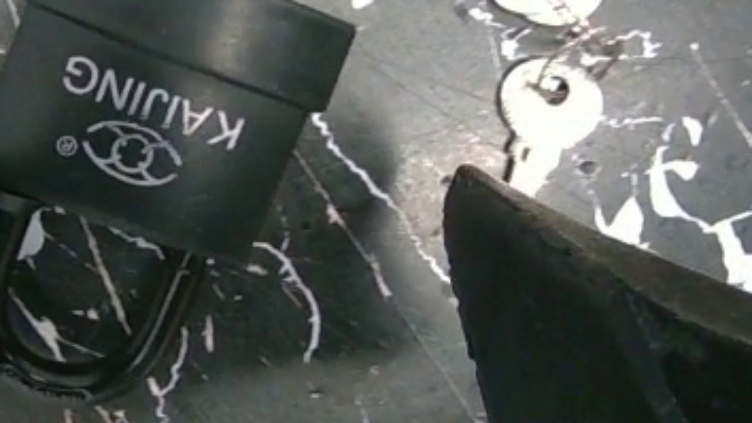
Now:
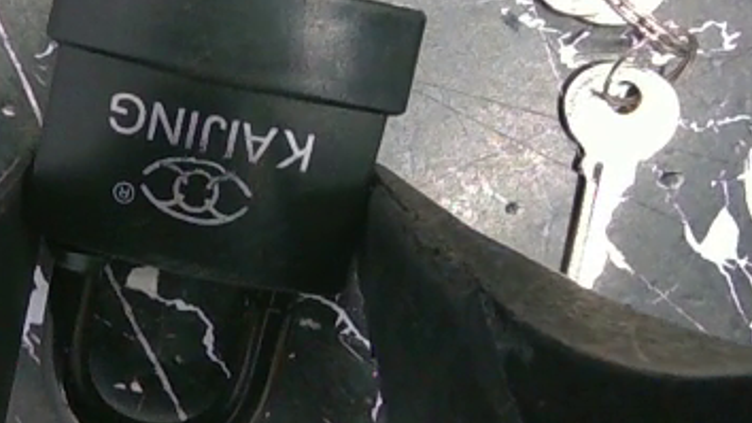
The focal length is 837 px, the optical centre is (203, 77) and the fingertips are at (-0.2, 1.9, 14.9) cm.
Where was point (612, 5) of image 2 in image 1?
[553, 7]
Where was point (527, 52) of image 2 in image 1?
[474, 42]
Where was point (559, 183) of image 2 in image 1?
[491, 162]
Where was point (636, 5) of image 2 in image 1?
[572, 9]
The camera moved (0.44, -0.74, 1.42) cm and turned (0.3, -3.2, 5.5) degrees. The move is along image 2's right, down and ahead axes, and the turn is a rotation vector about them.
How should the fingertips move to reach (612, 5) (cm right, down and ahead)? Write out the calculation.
Match in image 1: (553, 7)
Lens distortion: small
With the camera's turn undone = (553, 7) rotated by (-0.3, 3.2, -5.5) degrees = (601, -27)
Shift in y = -27 − 5 = -32 px
Pixels from centre = -27 − 77 = -104 px
Depth = (focal length × move down − pixels from centre × move ahead) ÷ shift = (837 × (-0.74) − (-104) × 1.42) ÷ (-32) = (-619.38 − (-147.68)) ÷ (-32) = -471.7 ÷ (-32) = 14.7 cm
Right of the camera = (x − centre x) × depth ÷ focal length = (612 − 203) × 14.7 ÷ 837 = 7.2 cm
Down from the camera = (y − centre y) × depth ÷ focal length = (5 − 77) × 14.7 ÷ 837 = -1.3 cm
From the fingertips = (right, down, depth) − fingertips = (7.2, -1.3, 14.7) − (-0.2, 1.9, 14.9) = (7.4, -3.2, -0.2) cm
Would the fingertips close on that exact spot? no
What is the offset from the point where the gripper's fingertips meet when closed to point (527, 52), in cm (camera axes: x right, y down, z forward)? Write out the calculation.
Match in image 1: (474, 42)
Lens distortion: small
With the camera's turn undone = (474, 42) rotated by (-0.3, 3.2, -5.5) degrees = (522, 17)
Shift in y = 17 − 52 = -35 px
Pixels from centre = 17 − 77 = -60 px
Depth = (focal length × move down − pixels from centre × move ahead) ÷ shift = (837 × (-0.74) − (-60) × 1.42) ÷ (-35) = (-619.38 − (-85.2)) ÷ (-35) = -534.18 ÷ (-35) = 15.3 cm
Right of the camera = (x − centre x) × depth ÷ focal length = (527 − 203) × 15.3 ÷ 837 = 5.9 cm
Down from the camera = (y − centre y) × depth ÷ focal length = (52 − 77) × 15.3 ÷ 837 = -0.5 cm
From the fingertips = (right, down, depth) − fingertips = (5.9, -0.5, 15.3) − (-0.2, 1.9, 14.9) = (6.1, -2.4, 0.4) cm
Would the fingertips close on that exact spot? no
